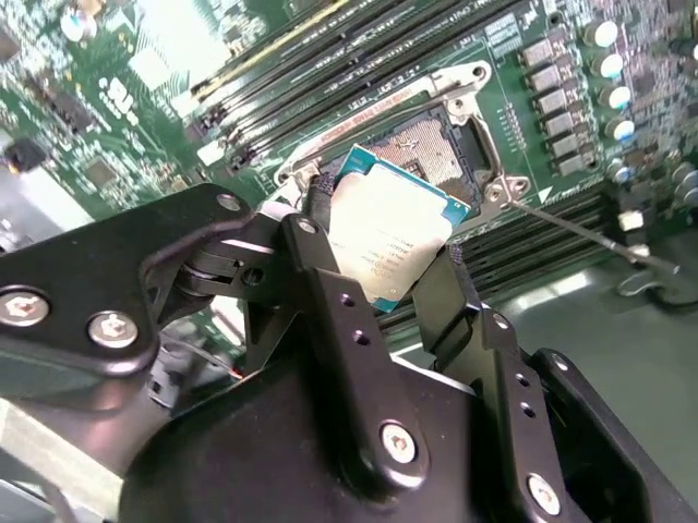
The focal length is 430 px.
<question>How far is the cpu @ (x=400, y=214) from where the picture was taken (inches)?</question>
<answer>5.7 in</answer>
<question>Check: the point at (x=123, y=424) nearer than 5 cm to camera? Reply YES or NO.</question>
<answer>NO</answer>
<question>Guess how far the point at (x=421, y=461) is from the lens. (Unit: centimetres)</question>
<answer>6.2 cm</answer>
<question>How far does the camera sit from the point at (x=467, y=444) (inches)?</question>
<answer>3.1 in</answer>
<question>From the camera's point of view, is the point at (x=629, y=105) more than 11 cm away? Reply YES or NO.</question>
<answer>YES</answer>
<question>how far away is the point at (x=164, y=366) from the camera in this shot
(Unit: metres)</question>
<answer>0.295 m</answer>
